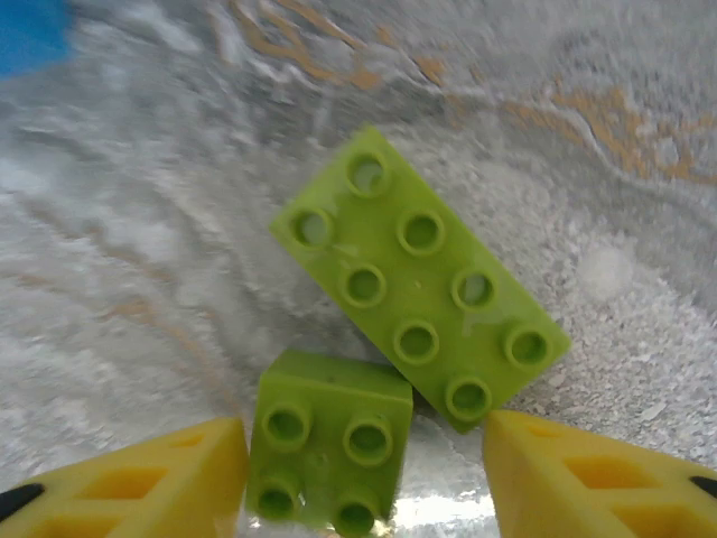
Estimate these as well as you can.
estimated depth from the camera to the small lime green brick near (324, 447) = 9 cm
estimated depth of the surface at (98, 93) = 10 cm
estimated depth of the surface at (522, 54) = 10 cm
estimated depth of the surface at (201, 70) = 10 cm
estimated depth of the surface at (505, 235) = 10 cm
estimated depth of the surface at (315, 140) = 10 cm
